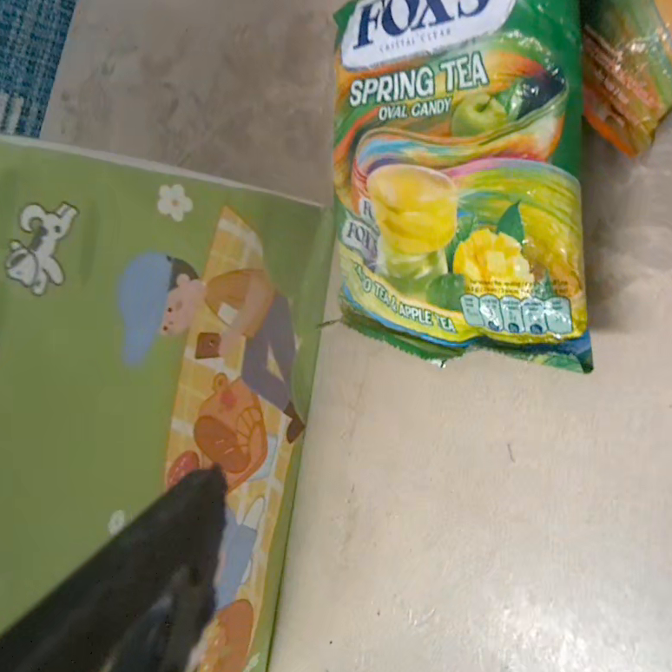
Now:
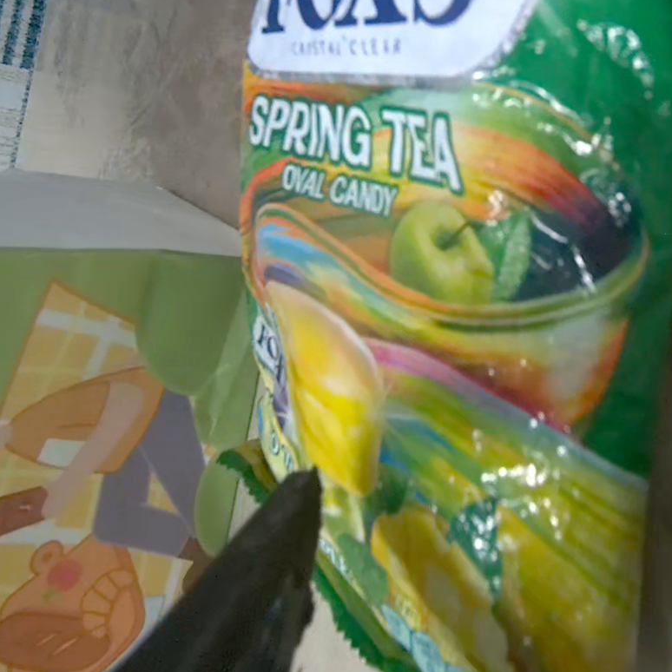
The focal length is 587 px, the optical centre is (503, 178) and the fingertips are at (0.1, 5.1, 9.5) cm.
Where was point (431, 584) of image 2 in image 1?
[489, 261]
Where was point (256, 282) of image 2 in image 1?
[354, 185]
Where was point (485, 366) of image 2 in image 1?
[507, 149]
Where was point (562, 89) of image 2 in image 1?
[530, 31]
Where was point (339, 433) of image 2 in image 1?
[430, 220]
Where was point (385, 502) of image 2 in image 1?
[461, 237]
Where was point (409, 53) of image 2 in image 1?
[456, 32]
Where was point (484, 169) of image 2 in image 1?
[498, 68]
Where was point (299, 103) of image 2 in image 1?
[384, 77]
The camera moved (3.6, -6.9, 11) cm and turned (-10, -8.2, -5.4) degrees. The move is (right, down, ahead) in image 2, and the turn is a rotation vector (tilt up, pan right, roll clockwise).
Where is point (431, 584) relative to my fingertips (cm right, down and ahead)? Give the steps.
Same point in image 1: (489, 261)
Lens distortion: small
Corrected for the turn = (489, 261) rotated by (10, 8.2, 5.4) degrees = (570, 160)
Shift in y = 160 - 584 = -424 px
Pixels from centre = 160 - 178 = -18 px
Depth = (focal length · move down - pixels from centre · move ahead) / shift = (587 · (-6.9) - (-18) · 11) / (-424) = (-4050.3 - (-198)) / (-424) = -3852.3 / (-424) = 9.1 cm
Right of the camera ≈ -1.1 cm
Down from the camera ≈ 5.9 cm
From the fingertips = (right, down, depth) - fingertips = (-1.1, 5.9, 9.1) - (0.1, 5.1, 9.5) = (-1.2, 0.8, -0.4) cm
Between the fingers? yes
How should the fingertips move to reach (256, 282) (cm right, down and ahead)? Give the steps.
Same point in image 1: (354, 185)
Lens distortion: small
Corrected for the turn = (354, 185) rotated by (10, 8.2, 5.4) degrees = (444, 73)
Shift in y = 73 - 282 = -209 px
Pixels from centre = 73 - 178 = -105 px
Depth = (focal length · move down - pixels from centre · move ahead) / shift = (587 · (-6.9) - (-105) · 11) / (-209) = (-4050.3 - (-1155)) / (-209) = -2895.3 / (-209) = 13.9 cm
Right of the camera = (x - centre x) · depth / focal length = (256 - 503) · 13.9 / 587 = -5.8 cm
Down from the camera = (y - centre y) · depth / focal length = (282 - 178) · 13.9 / 587 = 2.5 cm
From the fingertips = (right, down, depth) - fingertips = (-5.8, 2.5, 13.9) - (0.1, 5.1, 9.5) = (-5.9, -2.6, 4.4) cm
Between the fingers? no
